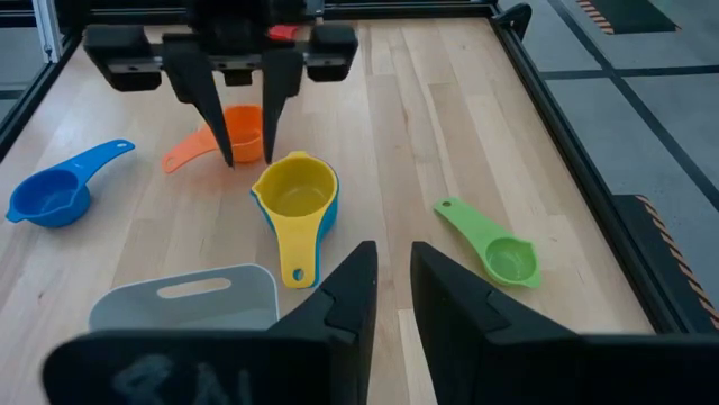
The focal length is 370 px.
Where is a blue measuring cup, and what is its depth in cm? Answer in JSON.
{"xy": [51, 197], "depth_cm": 40.9}
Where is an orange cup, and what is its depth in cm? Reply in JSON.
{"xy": [243, 116], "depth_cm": 46.3}
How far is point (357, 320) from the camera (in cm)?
6.3
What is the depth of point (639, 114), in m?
1.804
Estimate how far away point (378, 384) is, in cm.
31.2
